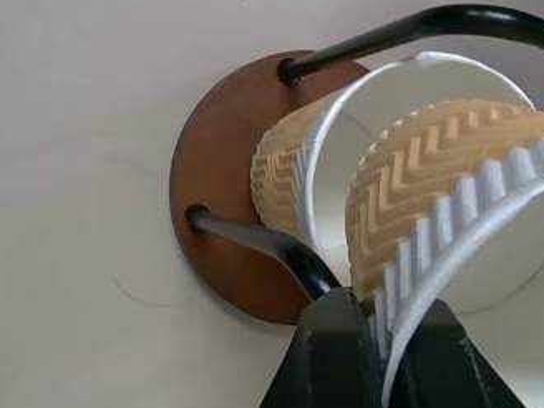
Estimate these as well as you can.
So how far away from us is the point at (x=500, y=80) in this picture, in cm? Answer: Around 18.5 centimetres.
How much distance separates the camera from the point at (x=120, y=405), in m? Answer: Around 0.243 metres.
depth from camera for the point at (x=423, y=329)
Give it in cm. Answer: Around 7.3 centimetres.
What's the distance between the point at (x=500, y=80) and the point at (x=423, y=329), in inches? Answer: Around 5.2 inches.
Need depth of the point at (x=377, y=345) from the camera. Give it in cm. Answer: Around 7.4 centimetres.
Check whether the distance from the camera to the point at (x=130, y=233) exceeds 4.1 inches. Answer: Yes.
